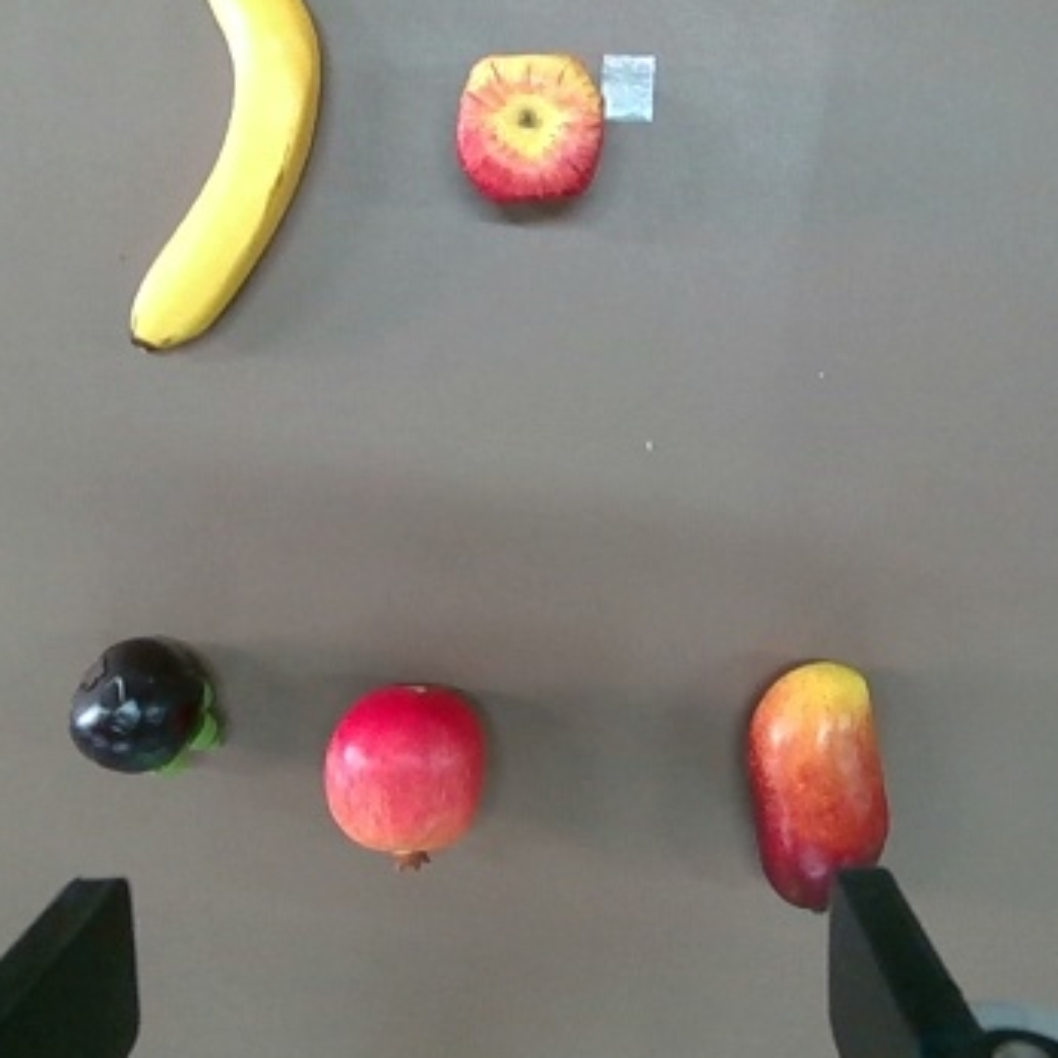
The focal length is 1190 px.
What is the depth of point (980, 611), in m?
0.586
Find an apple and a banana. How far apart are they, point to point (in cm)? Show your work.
Apple: at (532, 105), depth ~ 50.0 cm
Banana: at (205, 263), depth ~ 52.9 cm
Offset in the image plane ~ 16.0 cm
Depth offset = 52.9 - 50.0 = 2.9 cm
Distance = sqrt(offset in the image plane**2 + depth offset**2) = sqrt(16.0**2 + 2.9**2) = 16.3 cm
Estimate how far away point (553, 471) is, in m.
0.577
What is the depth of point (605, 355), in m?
0.567
